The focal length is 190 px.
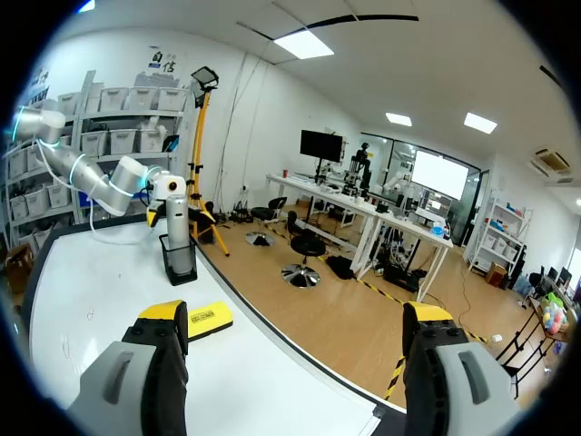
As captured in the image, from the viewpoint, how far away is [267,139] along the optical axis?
9.673 ft

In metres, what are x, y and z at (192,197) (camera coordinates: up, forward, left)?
(0.242, 1.671, 1.004)

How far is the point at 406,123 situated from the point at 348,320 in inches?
179.33

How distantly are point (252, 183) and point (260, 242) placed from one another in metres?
1.19

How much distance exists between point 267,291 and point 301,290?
0.31m

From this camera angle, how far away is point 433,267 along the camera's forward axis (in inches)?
65.94

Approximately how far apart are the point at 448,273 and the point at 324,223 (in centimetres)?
245.0

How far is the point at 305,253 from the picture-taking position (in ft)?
5.09

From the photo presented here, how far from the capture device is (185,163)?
80.56 inches

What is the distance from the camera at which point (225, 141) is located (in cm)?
240.7

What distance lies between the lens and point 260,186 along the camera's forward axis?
3.22m

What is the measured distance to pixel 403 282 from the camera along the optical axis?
1.90 meters

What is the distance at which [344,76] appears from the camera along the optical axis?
249.7cm

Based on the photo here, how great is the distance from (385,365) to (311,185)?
2.04 metres

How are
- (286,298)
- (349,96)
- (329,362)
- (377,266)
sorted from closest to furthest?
(329,362), (286,298), (377,266), (349,96)

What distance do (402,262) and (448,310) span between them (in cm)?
97.2

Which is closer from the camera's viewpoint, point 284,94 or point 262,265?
point 262,265

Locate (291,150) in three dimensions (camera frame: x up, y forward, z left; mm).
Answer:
(1371, 3471, 71)

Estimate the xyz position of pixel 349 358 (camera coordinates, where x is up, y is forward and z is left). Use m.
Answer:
(-0.903, 1.001, -0.361)

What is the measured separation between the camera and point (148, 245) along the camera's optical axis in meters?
0.46

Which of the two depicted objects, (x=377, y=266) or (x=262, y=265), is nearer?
(x=262, y=265)

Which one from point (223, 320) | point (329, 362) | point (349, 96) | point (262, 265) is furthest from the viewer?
point (349, 96)

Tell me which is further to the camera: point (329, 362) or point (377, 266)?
point (377, 266)
